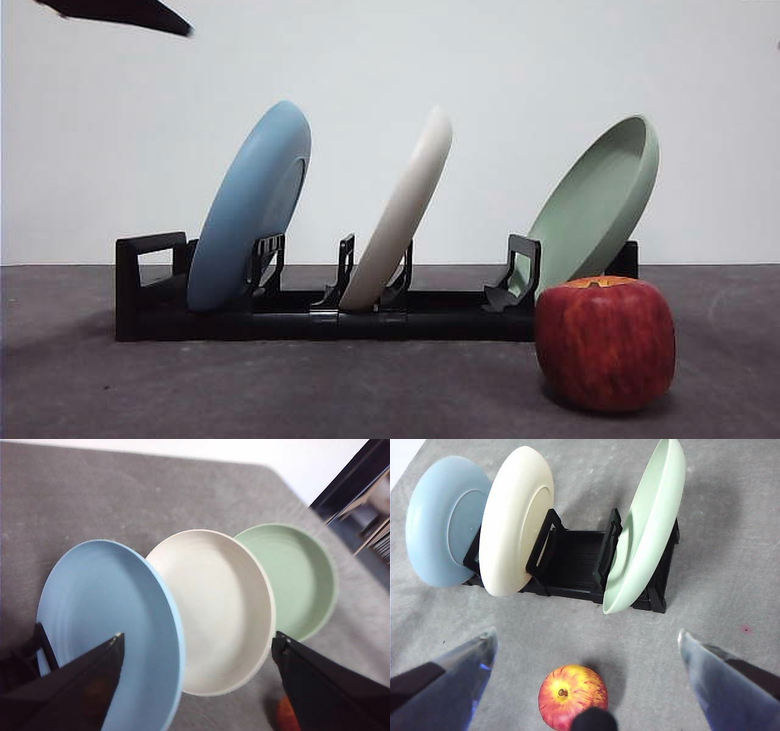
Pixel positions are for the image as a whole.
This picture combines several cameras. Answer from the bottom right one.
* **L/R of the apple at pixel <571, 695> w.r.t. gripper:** Left
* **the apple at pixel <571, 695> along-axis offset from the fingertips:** 10.7 cm
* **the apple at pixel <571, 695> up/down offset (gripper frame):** 13.6 cm down
